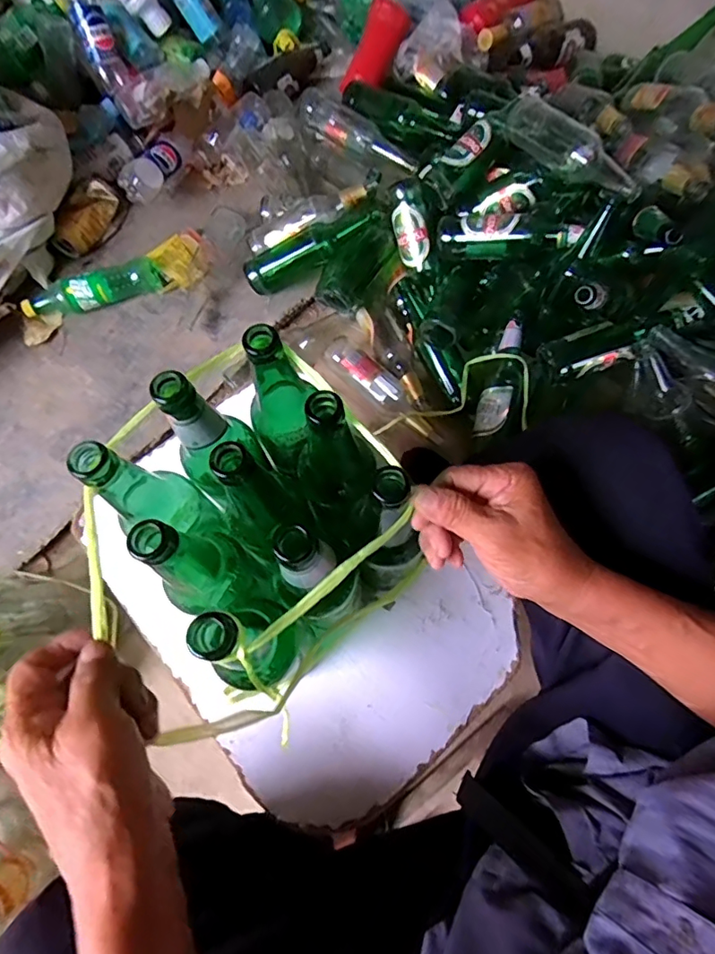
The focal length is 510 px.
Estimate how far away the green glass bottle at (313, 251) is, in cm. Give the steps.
Endpoints: (249, 285), (382, 214)
Actual size ≈ 27.1 cm
Size in the image = √((382 − 249)² + (285 − 214)²) = 151 px
Depth = focal length × actual size ÷ size in the image = 510 × 27.1 ÷ 151 = 91.5 cm
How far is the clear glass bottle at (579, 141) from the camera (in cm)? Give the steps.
Endpoints: (505, 109), (639, 193)
Actual size ≈ 25.4 cm
Size in the image = √((639 − 505)² + (193 − 109)²) = 158 px
Depth = focal length × actual size ÷ size in the image = 510 × 25.4 ÷ 158 = 82.0 cm
